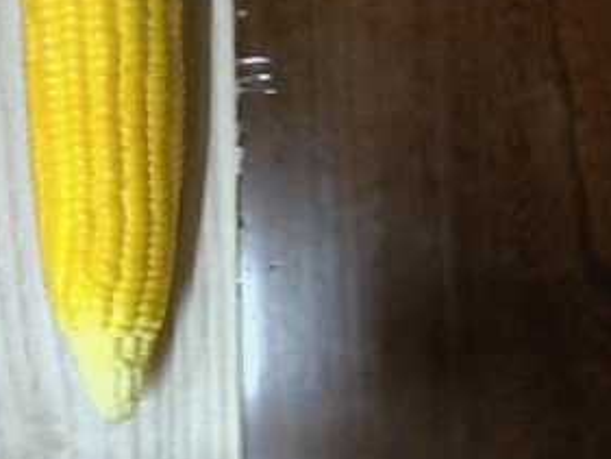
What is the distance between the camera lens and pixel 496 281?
26.5 cm

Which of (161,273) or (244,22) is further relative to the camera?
(161,273)

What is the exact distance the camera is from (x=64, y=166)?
32.6cm

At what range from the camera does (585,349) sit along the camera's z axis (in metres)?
0.264

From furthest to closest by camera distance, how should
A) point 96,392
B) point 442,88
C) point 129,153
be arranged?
point 96,392
point 129,153
point 442,88

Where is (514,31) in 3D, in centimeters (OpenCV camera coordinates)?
(5.4, -5.1, 26.0)

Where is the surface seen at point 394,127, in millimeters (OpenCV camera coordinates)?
(23, -27, 265)

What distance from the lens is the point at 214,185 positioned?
1.202 feet

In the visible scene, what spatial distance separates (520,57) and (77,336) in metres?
0.170

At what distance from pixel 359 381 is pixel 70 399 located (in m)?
0.149

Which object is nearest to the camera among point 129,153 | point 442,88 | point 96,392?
point 442,88

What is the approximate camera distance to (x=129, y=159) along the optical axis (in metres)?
0.325

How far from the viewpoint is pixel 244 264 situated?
0.271 m

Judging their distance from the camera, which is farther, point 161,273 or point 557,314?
point 161,273

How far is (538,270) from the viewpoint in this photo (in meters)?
0.264

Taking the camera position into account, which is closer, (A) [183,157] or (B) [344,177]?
(B) [344,177]

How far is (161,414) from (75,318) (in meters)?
0.063

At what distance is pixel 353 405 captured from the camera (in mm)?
271

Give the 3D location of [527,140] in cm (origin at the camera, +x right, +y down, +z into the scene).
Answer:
(5.8, -2.3, 26.2)

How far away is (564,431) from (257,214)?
0.101m

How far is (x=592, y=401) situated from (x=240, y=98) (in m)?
0.123

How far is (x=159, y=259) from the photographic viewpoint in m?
0.337

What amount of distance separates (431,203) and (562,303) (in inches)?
1.73
